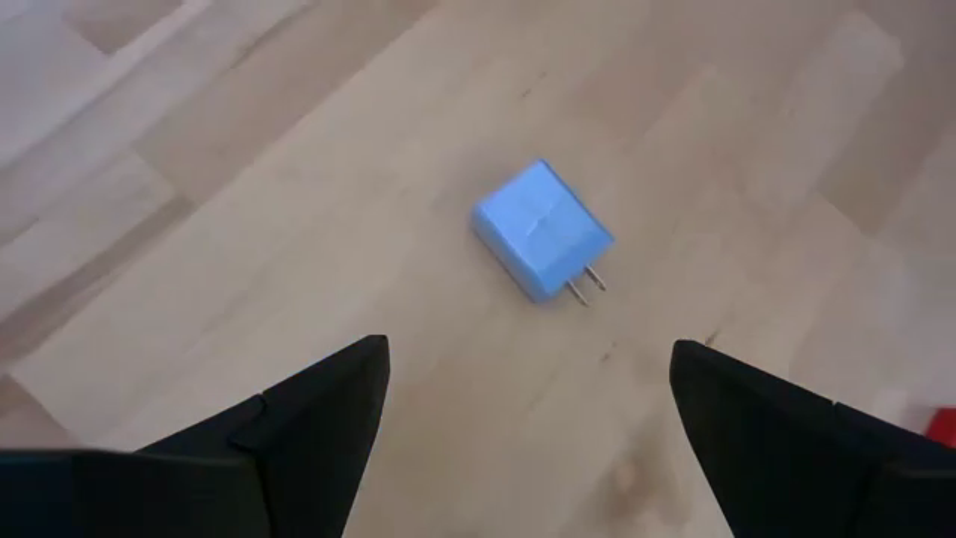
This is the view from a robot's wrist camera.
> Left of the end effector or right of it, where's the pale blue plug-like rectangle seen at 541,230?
right
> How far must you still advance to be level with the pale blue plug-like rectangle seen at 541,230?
5.0 in
